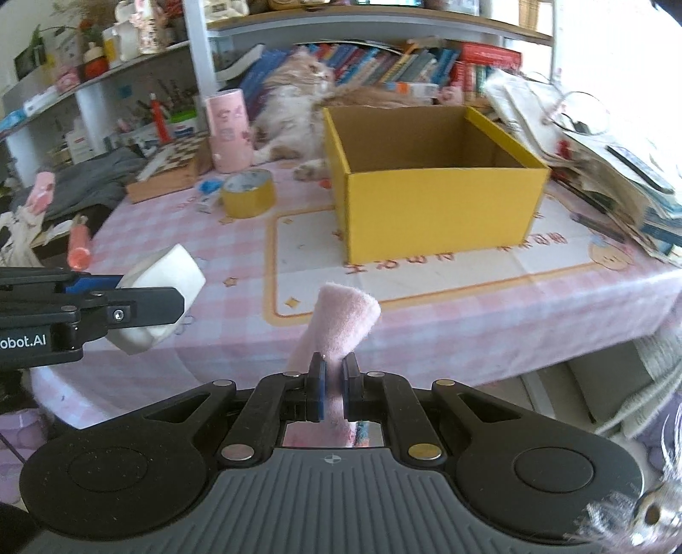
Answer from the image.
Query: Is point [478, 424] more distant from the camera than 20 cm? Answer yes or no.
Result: No.
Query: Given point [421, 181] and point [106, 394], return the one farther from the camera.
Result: Point [106, 394].
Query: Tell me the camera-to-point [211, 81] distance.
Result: 59.4 cm.
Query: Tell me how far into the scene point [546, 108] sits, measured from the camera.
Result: 53.1 cm.
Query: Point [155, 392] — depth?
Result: 34.0 cm.
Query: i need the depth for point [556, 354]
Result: 37.3 cm.
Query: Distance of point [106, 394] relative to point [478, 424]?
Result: 47.4 cm.
